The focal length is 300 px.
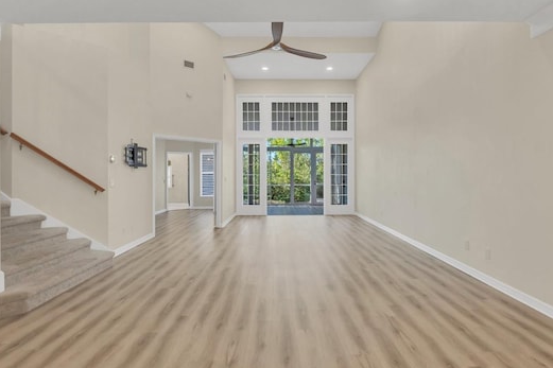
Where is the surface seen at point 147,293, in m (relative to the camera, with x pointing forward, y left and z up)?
(3.18, 1.34, -1.13)

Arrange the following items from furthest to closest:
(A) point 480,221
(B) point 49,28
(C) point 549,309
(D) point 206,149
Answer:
(D) point 206,149 → (B) point 49,28 → (A) point 480,221 → (C) point 549,309

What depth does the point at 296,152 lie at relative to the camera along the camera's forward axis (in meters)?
11.0

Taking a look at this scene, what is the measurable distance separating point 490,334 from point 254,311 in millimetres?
1915

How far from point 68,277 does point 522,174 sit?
474 cm

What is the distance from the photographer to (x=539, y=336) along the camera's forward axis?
2.29m

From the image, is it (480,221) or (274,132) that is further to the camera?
(274,132)

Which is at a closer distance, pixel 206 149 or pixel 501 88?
pixel 501 88

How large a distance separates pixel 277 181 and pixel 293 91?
3848 millimetres

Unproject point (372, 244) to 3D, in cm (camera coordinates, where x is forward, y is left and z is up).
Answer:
(518, -166, -104)

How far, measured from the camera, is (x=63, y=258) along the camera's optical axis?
367cm

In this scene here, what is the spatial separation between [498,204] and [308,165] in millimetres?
8234

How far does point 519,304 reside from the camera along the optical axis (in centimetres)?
281

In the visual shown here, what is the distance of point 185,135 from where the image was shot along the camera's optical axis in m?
6.04

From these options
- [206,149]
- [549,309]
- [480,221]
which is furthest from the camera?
[206,149]

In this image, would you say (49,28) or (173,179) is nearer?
(49,28)

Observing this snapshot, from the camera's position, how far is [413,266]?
12.9 ft

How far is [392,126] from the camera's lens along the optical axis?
5.89 meters

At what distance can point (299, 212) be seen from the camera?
9.34m

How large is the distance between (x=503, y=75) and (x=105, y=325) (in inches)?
174

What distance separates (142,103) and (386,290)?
4.76 metres

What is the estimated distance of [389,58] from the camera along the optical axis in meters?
6.00

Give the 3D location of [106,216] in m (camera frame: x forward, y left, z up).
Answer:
(4.41, 2.46, -0.47)
